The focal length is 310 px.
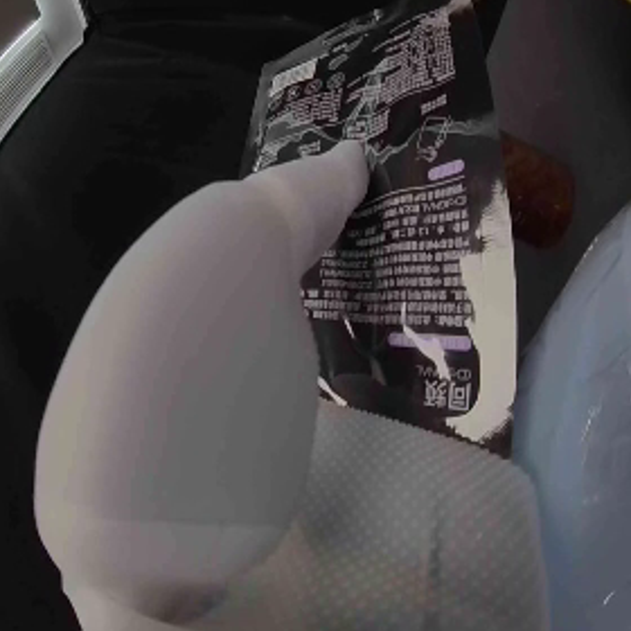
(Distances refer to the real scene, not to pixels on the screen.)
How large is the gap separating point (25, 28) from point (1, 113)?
298 millimetres

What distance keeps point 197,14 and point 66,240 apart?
2.787 ft

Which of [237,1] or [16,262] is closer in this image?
[16,262]

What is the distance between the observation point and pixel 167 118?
787mm

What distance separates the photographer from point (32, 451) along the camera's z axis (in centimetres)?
49.3

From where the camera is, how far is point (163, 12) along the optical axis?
858 millimetres

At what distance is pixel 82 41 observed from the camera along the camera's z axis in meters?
0.868

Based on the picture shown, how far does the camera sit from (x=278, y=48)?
88.3cm

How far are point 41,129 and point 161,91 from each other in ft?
1.634

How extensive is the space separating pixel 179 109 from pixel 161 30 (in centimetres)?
42.6

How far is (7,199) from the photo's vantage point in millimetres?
642

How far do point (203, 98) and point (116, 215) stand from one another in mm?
420

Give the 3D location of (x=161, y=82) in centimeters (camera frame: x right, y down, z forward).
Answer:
(-52.6, -64.0, 83.3)

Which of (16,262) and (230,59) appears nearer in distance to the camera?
(16,262)

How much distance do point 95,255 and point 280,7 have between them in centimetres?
91.3

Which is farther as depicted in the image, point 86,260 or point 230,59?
point 230,59

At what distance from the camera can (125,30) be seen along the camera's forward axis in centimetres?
87.9

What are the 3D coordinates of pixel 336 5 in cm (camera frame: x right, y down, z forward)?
(10.4, -83.6, 82.5)

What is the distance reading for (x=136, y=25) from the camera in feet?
2.886

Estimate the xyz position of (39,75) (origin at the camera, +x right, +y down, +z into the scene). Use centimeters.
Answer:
(-113.8, -76.3, 75.4)

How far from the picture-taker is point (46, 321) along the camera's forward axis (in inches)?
22.65
